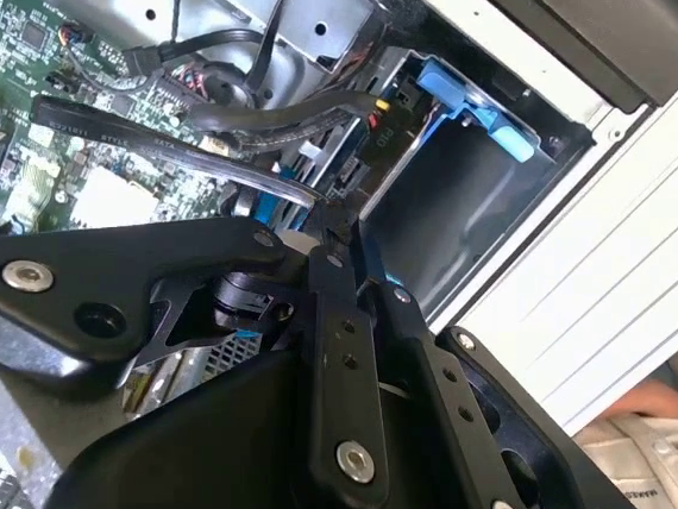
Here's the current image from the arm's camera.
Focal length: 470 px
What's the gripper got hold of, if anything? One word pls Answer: Cable
Is the spot at pixel (x=233, y=94) further back in the scene than the spot at pixel (x=111, y=258)? (Y/N) Answer: Y
Is the separation between the spot at pixel (x=14, y=111) and the camera under 20 cm? (Y/N) Answer: N
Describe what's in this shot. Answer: A black gripper is reaching into an open computer case with a green circuit board, several cables and a bay with a blue plastic piece.
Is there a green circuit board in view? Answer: Yes, there's a green circuit board at the upper left.
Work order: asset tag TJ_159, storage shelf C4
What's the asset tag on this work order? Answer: TJ_159
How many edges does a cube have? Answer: 12 edges
Is it the black plug seen at (x=380, y=137) or the spot at pixel (x=439, y=472) that's closer to the camera? Answer: That's the spot at pixel (x=439, y=472).
Is the spot at pixel (x=184, y=182) at less than 10 cm from the camera? (Y/N) Answer: N
